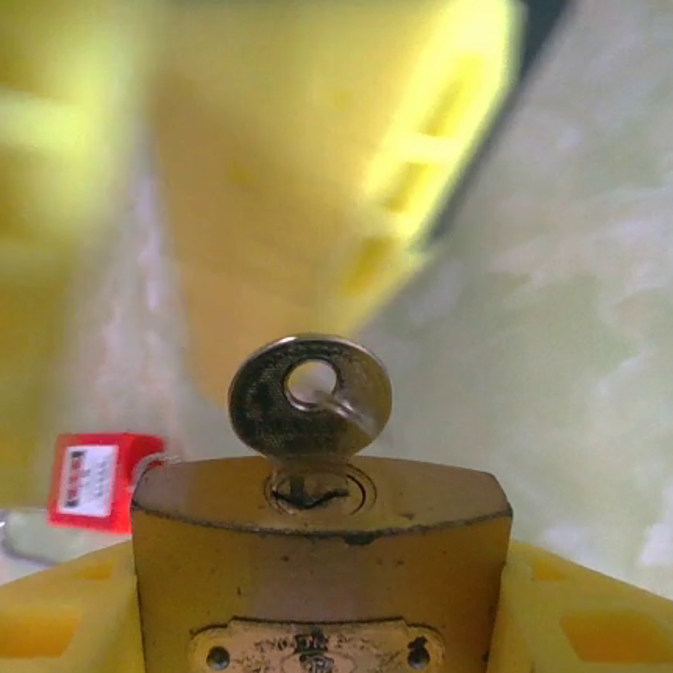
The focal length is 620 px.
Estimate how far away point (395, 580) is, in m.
0.073
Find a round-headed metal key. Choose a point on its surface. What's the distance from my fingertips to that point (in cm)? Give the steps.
Where the fingertips would meet: pixel (316, 538), depth ≈ 9.5 cm
Round-headed metal key: pixel (283, 423), depth ≈ 8.0 cm
Ahead = object depth − fingertip depth = 8.0 − 9.5 = -1.5 cm
Right of the fingertips ≈ -0.4 cm
Down from the fingertips ≈ -2.0 cm
Distance = √(ahead² + right² + down²) = √((-1.5)² + (-0.4)² + (-2.0)²) = 2.5 cm
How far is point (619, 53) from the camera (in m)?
0.191
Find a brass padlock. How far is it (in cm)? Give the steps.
Location: (317, 576)
Edges: (135, 528), (509, 528)
Size in pixels = 509 − 135 = 374 px
Actual size ≈ 4.7 cm
Depth = focal length × actual size ÷ size in pixels = 620 × 4.7 ÷ 374 = 7.8 cm
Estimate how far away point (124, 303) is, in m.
0.290
